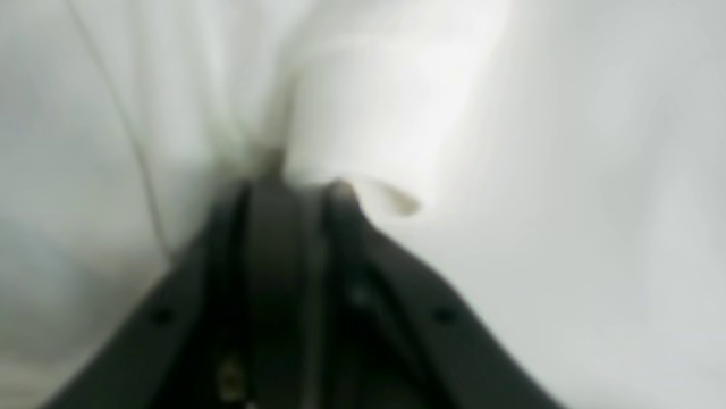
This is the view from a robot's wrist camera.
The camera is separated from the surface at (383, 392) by 8.7 centimetres.
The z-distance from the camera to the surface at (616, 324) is 14.2 centimetres.
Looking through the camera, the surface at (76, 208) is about 12.7 centimetres away.
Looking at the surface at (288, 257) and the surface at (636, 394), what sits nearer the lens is the surface at (288, 257).
